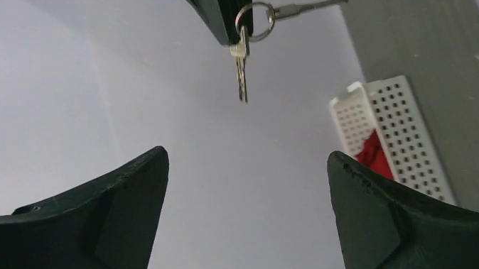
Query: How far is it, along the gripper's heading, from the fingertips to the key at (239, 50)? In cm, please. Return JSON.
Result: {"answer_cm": 4.3}
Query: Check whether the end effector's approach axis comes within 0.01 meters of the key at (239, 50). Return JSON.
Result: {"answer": false}
